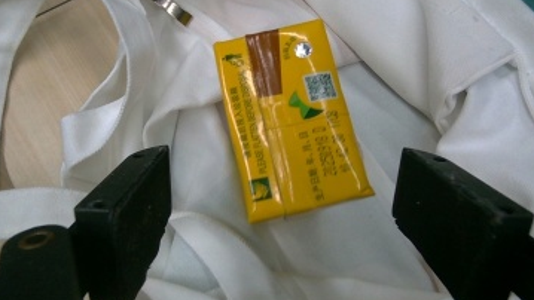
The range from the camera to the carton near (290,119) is 10.4 cm.
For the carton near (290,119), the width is 3.8 cm.
